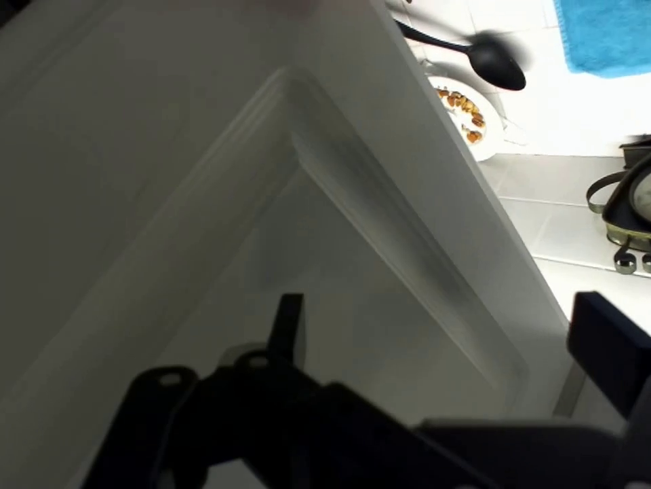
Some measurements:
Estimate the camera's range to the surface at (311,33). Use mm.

190 mm.

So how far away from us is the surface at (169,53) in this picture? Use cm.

15.7 cm.

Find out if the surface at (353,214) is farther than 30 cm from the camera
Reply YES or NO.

NO.

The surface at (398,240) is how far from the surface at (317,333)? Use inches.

2.4 in.

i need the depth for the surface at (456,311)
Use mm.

270 mm.

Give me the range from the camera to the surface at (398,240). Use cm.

23.5 cm.

